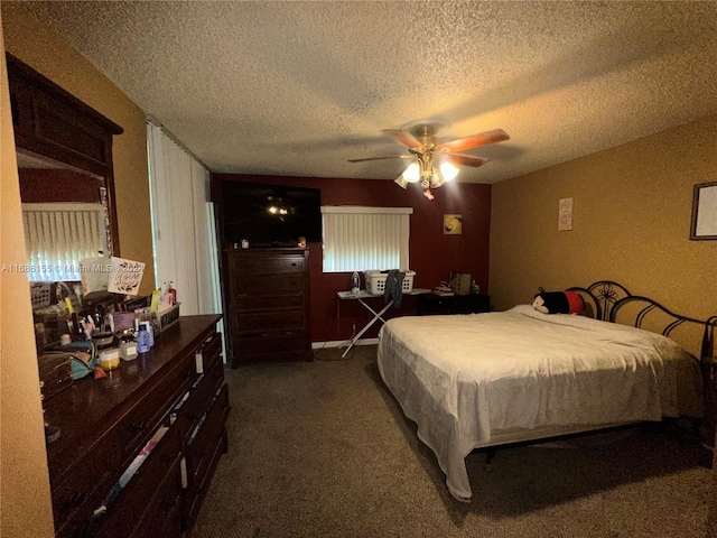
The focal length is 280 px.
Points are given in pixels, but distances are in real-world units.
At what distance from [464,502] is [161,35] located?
2830 millimetres

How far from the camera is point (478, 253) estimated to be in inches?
178

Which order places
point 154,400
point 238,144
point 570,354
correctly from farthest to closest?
1. point 238,144
2. point 570,354
3. point 154,400

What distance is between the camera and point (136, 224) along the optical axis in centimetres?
179

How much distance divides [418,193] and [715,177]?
2790 millimetres

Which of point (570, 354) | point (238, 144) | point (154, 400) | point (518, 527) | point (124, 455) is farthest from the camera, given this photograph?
point (238, 144)

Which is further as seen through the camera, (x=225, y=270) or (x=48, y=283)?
(x=225, y=270)

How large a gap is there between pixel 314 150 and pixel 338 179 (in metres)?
1.17

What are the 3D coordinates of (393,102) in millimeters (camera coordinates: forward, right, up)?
(1839, 230, 1084)

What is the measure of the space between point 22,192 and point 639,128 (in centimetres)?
382

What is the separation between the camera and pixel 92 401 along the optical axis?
2.95 feet

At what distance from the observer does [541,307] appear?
2.88 meters

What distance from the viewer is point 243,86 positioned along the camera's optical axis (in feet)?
5.43

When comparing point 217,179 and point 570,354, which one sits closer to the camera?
point 570,354

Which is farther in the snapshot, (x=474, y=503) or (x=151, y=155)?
(x=151, y=155)

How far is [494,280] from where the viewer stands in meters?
4.46

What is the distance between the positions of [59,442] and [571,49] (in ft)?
7.92

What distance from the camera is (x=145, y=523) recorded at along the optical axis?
1009 mm

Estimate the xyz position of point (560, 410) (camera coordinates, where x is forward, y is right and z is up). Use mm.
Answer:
(1787, 1280, -897)

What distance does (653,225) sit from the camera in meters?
2.42

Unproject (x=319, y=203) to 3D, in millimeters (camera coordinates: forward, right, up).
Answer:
(3805, -521, 883)

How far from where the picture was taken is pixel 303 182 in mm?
3889

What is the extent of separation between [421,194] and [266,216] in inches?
89.3
